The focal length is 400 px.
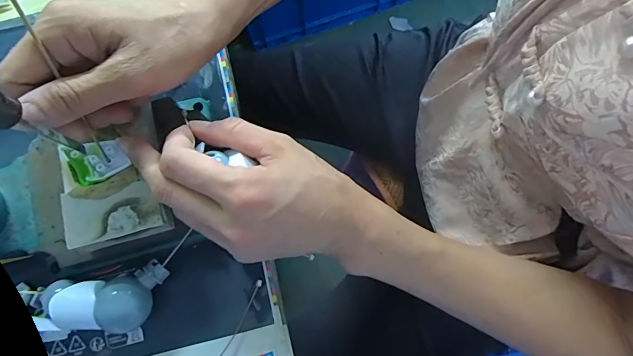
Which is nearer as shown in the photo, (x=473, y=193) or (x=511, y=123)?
(x=511, y=123)

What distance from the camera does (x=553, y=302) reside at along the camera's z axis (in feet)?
0.88

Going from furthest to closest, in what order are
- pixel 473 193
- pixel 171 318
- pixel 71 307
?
pixel 473 193
pixel 171 318
pixel 71 307

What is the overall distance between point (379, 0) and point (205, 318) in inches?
42.67

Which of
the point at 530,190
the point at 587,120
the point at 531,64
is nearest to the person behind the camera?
the point at 587,120

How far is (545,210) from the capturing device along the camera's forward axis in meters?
0.34

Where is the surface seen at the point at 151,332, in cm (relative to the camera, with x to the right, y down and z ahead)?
(-12.1, 11.3, 29.0)

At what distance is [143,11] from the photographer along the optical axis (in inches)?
8.63

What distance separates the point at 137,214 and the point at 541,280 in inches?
10.90

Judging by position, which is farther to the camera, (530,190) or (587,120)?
(530,190)

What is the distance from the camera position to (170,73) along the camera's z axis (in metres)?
0.23

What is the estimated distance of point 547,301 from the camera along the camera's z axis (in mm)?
268

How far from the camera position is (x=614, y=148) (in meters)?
0.18

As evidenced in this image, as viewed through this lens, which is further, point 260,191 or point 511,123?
point 511,123

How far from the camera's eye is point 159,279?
0.28 metres

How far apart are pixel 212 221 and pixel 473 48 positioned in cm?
31.3

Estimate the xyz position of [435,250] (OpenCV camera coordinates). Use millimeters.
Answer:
(76, 47, 254)

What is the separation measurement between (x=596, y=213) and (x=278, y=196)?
0.570 ft

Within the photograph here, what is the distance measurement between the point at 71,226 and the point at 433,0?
1.19 m

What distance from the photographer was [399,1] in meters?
1.15

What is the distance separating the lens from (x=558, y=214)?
329 mm

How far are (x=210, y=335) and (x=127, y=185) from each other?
0.12m

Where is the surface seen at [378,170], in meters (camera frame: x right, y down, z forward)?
(0.086, -0.010, 0.544)
